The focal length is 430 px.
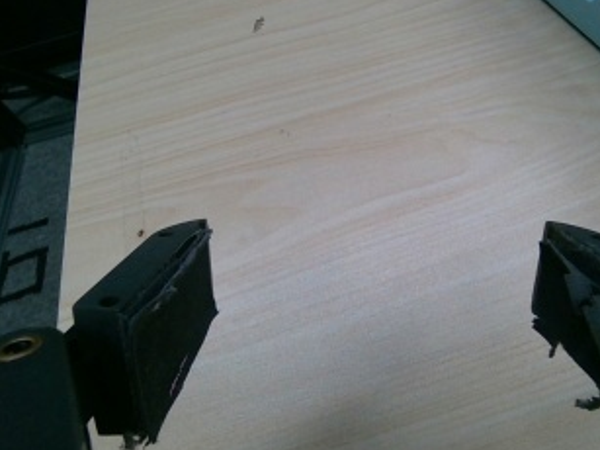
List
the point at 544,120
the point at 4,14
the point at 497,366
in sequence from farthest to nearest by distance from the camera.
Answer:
the point at 4,14
the point at 544,120
the point at 497,366

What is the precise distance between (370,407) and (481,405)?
0.04 metres

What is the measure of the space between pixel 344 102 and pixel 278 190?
0.199 feet

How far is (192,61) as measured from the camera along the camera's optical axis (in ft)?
0.83

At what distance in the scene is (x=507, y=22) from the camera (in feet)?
0.73

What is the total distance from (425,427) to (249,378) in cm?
6.0

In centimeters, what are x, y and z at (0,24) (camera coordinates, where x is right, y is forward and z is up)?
(-88.4, 133.3, 59.6)

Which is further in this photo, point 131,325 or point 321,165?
point 321,165

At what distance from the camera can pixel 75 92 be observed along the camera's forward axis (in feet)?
4.05

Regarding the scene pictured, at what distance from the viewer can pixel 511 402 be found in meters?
0.13

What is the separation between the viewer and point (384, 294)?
15.4 cm

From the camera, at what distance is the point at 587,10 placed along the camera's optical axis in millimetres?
192

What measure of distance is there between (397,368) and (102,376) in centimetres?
9.7

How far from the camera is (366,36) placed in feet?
0.78

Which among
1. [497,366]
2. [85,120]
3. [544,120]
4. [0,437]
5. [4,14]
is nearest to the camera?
[0,437]

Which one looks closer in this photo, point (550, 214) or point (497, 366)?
point (497, 366)

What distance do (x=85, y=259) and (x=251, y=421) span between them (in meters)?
0.10

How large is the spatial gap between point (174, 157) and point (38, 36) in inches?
59.01

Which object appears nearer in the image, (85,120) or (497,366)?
(497,366)

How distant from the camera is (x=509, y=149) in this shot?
0.581 feet

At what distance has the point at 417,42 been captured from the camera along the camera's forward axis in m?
0.23

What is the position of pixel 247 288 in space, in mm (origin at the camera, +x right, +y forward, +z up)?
(-20, 167, -25)

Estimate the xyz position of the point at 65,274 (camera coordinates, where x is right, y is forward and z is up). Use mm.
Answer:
(-98, 187, -21)
